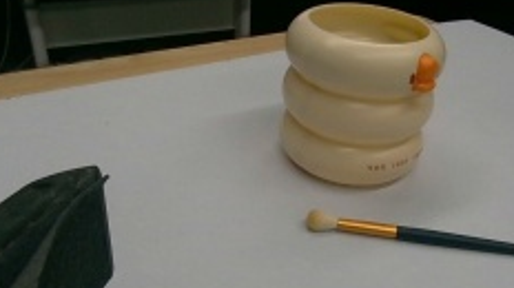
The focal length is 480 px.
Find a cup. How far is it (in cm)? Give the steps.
Location: (364, 96)
Edge pixels: (285, 87), (432, 103)
Size in pixels = √((432 - 285)² + (103 - 87)²) = 148 px
True size ≈ 9.5 cm
Depth = focal length × true size / size in pixels = 480 × 9.5 / 148 = 30.8 cm
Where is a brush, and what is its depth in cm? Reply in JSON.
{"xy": [441, 235], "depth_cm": 28.5}
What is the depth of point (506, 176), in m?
0.35
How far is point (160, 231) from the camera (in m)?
0.28
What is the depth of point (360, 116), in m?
0.29
